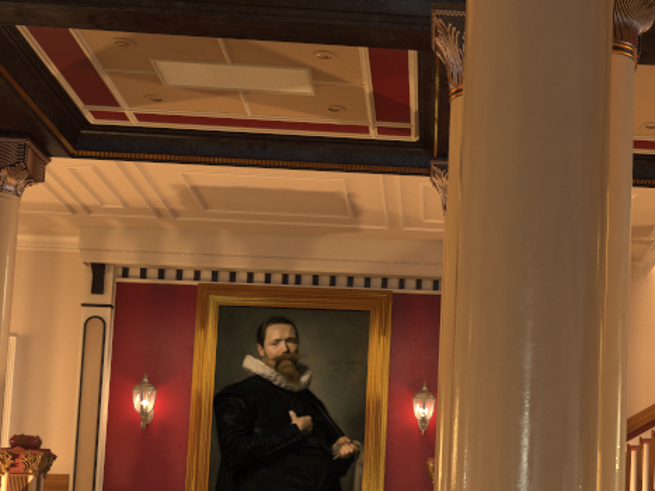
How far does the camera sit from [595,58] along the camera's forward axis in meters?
2.82

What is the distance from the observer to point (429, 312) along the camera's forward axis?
16609mm

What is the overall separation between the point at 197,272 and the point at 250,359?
1378mm

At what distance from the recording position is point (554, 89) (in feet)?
9.07

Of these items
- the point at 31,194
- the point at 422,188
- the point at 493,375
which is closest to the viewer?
the point at 493,375

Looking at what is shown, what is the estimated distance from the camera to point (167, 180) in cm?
1465

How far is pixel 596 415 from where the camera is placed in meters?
2.65

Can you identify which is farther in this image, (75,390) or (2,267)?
(75,390)

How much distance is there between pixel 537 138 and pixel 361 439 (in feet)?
45.2

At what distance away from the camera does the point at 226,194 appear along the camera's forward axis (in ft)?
49.3

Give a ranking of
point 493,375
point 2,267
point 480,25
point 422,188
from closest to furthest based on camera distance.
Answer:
point 493,375
point 480,25
point 2,267
point 422,188

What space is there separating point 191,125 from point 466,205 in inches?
387

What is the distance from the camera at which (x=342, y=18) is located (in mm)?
9222

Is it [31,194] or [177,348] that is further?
[177,348]

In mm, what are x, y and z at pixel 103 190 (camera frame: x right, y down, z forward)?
(-2534, -581, 15209)

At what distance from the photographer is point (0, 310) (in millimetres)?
11964

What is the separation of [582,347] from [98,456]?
1437 centimetres

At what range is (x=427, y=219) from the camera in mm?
15441

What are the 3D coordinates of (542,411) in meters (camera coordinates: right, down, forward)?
(0.46, 0.35, 2.58)

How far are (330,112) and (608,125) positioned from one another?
9.06 metres

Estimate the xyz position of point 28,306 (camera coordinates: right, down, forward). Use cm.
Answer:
(-385, 87, 1729)

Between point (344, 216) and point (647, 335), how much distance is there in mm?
4555

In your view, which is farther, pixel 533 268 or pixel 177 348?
pixel 177 348
